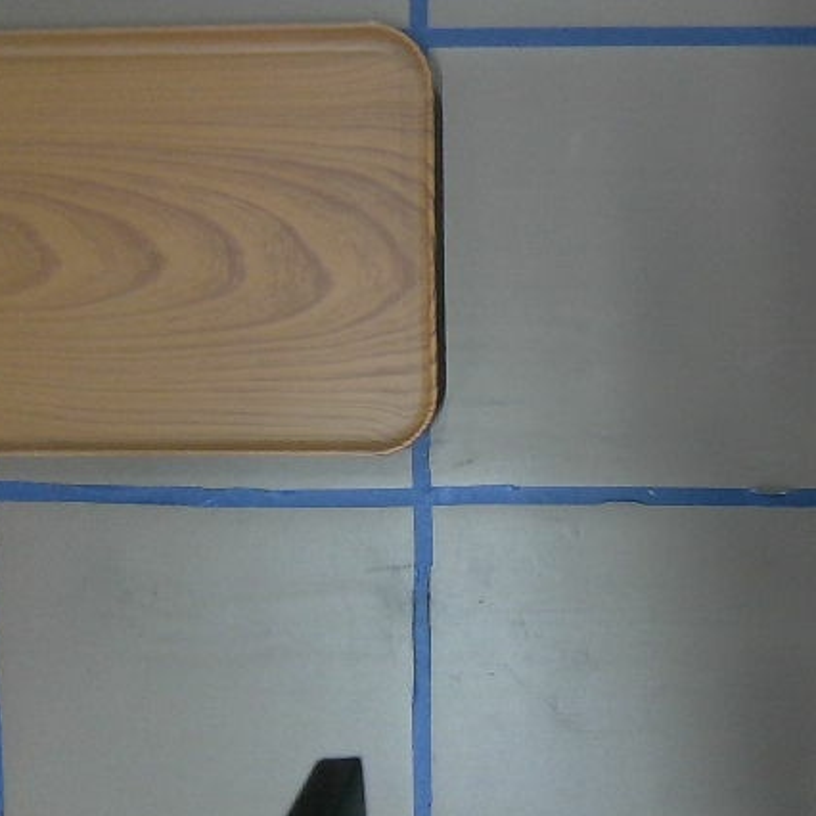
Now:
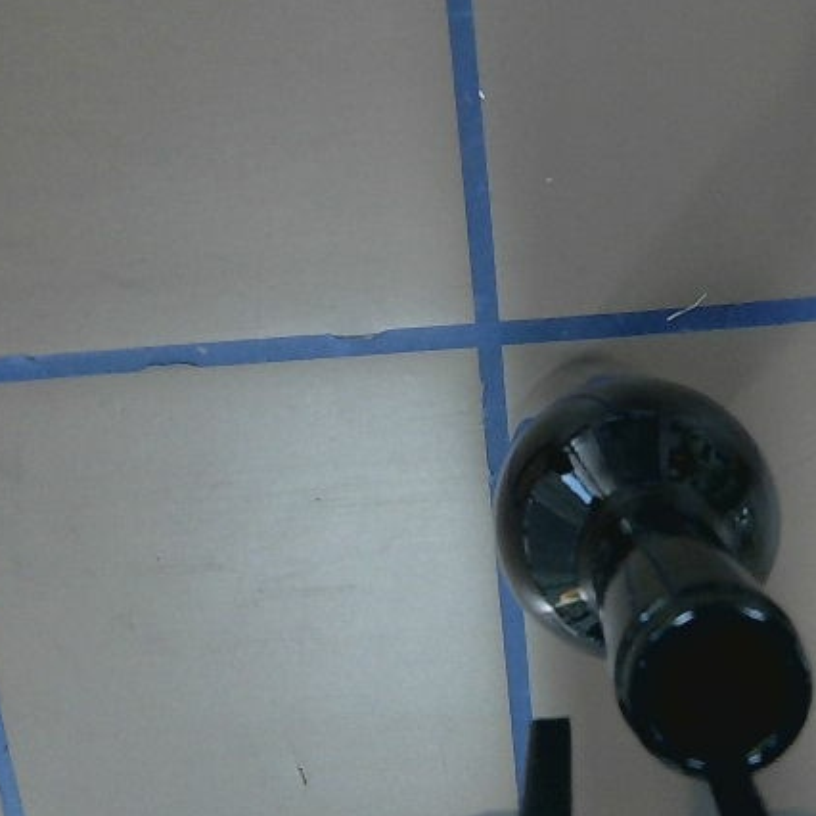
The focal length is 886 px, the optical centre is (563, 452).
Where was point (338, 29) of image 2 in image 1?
[789, 270]
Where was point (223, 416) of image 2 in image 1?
[657, 544]
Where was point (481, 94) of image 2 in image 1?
out of view
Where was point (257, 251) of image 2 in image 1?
[705, 422]
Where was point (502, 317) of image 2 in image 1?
out of view
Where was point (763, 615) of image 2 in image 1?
moved
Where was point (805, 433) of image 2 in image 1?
out of view
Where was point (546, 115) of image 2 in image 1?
out of view
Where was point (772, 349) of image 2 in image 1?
out of view
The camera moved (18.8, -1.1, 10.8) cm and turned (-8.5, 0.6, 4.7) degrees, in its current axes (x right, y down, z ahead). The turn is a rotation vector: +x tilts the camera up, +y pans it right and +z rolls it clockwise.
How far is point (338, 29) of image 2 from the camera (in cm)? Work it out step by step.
Same point in image 1: (789, 270)
Lens distortion: small
With the camera's turn undone = (789, 270) rotated by (8.5, -0.6, -4.7) degrees = (767, 110)
Parallax in x = 767 - 338 = 429 px
Pixels from centre = 767 - 563 = 204 px
Depth = (focal length × move right - pixels from centre × move ahead) / parallax = (886 × 18.8 - 204 × 10.8) / 429 = (16656.8 - 2203.2) / 429 = 14453.6 / 429 = 33.7 cm
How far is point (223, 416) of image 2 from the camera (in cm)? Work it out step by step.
Same point in image 1: (657, 544)
Lens distortion: small
With the camera's turn undone = (657, 544) rotated by (8.5, -0.6, -4.7) degrees = (649, 405)
Parallax in x = 649 - 223 = 426 px
Pixels from centre = 649 - 563 = 86 px
Depth = (focal length × move right - pixels from centre × move ahead) / parallax = (886 × 18.8 - 86 × 10.8) / 426 = (16656.8 - 928.8) / 426 = 15728 / 426 = 36.9 cm
